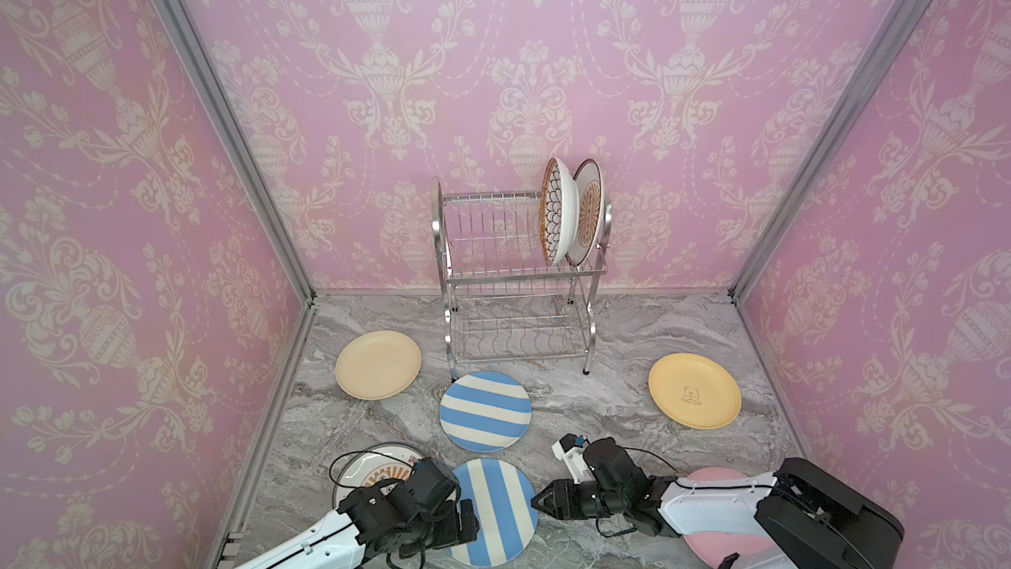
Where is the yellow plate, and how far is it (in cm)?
(692, 390), 103.2 cm
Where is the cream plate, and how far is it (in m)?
(371, 367), 1.071 m
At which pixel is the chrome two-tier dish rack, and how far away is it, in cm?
(503, 299), 121.9 cm
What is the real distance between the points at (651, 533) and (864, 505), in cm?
27.1
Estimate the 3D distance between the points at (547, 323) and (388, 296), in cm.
44.1
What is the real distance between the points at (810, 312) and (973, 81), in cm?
46.6
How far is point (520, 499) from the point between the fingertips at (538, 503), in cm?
3.5
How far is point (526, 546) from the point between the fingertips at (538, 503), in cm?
7.9
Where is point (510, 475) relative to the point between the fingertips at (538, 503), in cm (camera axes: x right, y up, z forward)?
-5.2, 3.7, 5.3
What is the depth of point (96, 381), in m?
0.629
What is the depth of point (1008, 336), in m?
0.612
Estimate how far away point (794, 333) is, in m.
1.052
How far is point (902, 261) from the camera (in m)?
0.772
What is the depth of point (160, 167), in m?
0.748
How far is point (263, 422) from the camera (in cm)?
104.9
